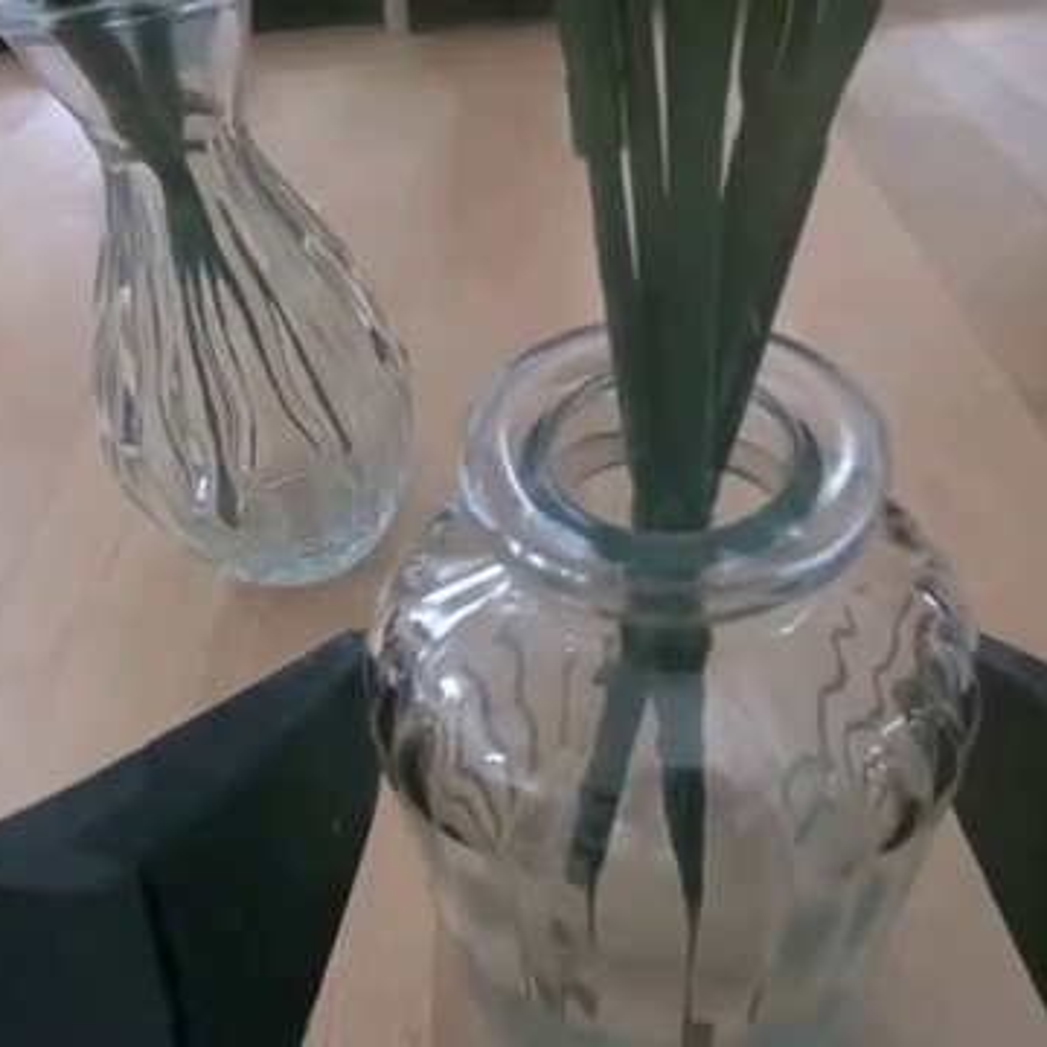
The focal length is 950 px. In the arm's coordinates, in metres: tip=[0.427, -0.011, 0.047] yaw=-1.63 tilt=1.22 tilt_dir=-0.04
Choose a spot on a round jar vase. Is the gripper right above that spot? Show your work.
Round jar vase: pixel (667, 725)
Where the gripper would land: (674, 680)
Error right in the picture ≈ -0.002 m
Error up in the picture ≈ -0.020 m
Picture right, in the arm's axes = (cos(yaw), sin(yaw)) = (cos(-1.63), sin(-1.63)) = (-0.059, -0.998)
Picture up, in the arm's axes = (-sin(yaw), cos(yaw)) = (0.998, -0.059)
Move = error right × picture right + error up × picture up = -0.002 × (-0.059, -0.998) + (-0.020) × (0.998, -0.059) = (-0.020, 0.003) m
Target = tip + move = (0.427, -0.011) + (-0.020, 0.003) = (0.407, -0.008) m
Distance to move = √((-0.020)² + 0.003²) = 0.02022 m
Lined up (within 0.02 m)? 0.02022 ≥ 0.02, so no
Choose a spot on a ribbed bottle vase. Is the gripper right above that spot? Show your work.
Ribbed bottle vase: pixel (225, 321)
Where the gripper would land: (674, 680)
Error right in the picture ≈ -0.073 m
Error up in the picture ≈ 0.076 m
Picture right, in the arm's axes = (cos(yaw), sin(yaw)) = (cos(-1.63), sin(-1.63)) = (-0.059, -0.998)
Picture up, in the arm's axes = (-sin(yaw), cos(yaw)) = (0.998, -0.059)
Move = error right × picture right + error up × picture up = -0.073 × (-0.059, -0.998) + 0.076 × (0.998, -0.059) = (0.080, 0.068) m
Target = tip + move = (0.427, -0.011) + (0.080, 0.068) = (0.507, 0.057) m
Distance to move = √(0.080² + 0.068²) = 0.105 m
Lined up (within 0.02 m)? 0.105 ≥ 0.02, so no
